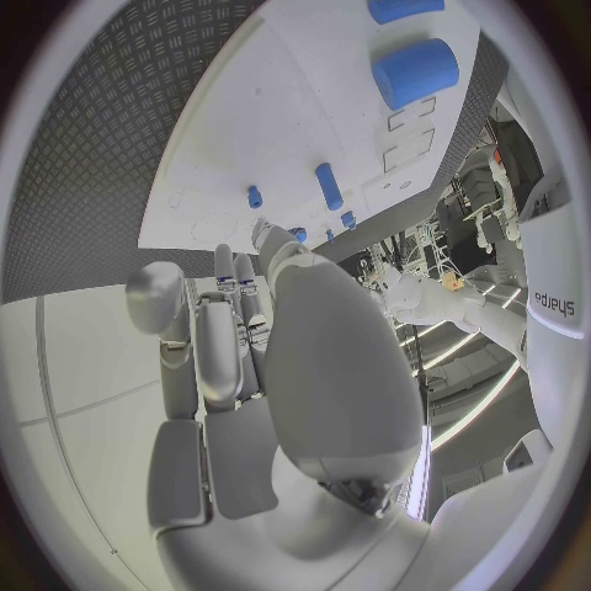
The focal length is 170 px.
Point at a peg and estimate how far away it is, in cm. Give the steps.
Position in the image: (330, 185)
Opposite edges: (321, 163), (337, 209)
Apparent span = sqrt((337 - 321)**2 + (209 - 163)**2) = 49 px
Real span ~ 4.4 cm
Distance = focal length * real span / apparent span = 170 * 4.4 / 49 = 15.3 cm
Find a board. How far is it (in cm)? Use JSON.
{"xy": [285, 111], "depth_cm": 9.1}
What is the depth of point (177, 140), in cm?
7.9
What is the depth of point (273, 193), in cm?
17.8
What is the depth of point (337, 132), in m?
0.120
